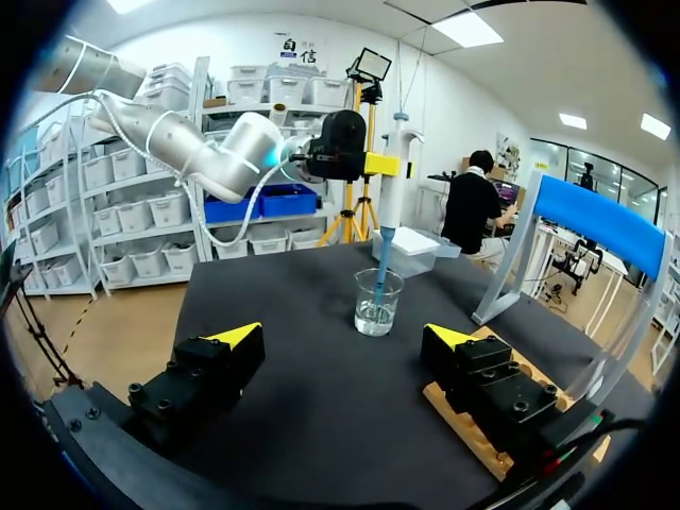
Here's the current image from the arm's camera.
Ranking the spot at [254, 412] and the spot at [408, 278] by distance from the camera, which comes out farther?
=> spot at [408, 278]
Kindly provide the distance between the spot at [453, 289] and the spot at [495, 141]. In m, please. Just the number.
=> 4.2
Okay, the spot at [495, 141] versus the spot at [332, 185]: which one's closer to the camera?
=> spot at [332, 185]
The spot at [453, 289] closer than 0.9 m to the lens? Write 1 for yes and 0 for no.
=> 1
Camera-wise, the spot at [500, 143] or the spot at [282, 204], which is closer?
=> spot at [282, 204]
Any idea how far the spot at [254, 412] is from the spot at [332, 185] in m? Just the number.
=> 2.2
Can you estimate how far the spot at [282, 204] is from the spot at [408, 278] in m? Just the number.
=> 1.3
